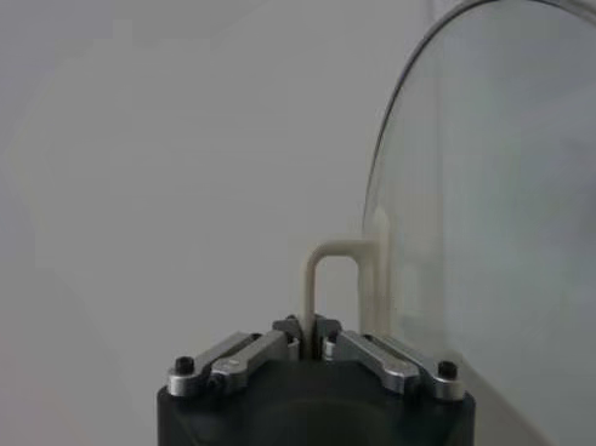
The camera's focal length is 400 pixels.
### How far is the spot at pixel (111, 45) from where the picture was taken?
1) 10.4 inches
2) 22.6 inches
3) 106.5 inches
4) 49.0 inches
2) 22.6 inches

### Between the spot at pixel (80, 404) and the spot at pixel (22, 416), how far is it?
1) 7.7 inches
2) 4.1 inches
2) 4.1 inches

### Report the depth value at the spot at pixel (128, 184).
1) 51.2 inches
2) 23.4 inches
2) 23.4 inches

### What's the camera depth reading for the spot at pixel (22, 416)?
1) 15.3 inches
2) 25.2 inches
2) 25.2 inches

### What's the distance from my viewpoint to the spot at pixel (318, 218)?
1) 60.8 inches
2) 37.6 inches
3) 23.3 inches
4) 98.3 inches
3) 23.3 inches

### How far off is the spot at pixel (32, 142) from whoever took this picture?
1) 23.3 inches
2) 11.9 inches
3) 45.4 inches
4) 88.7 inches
1) 23.3 inches

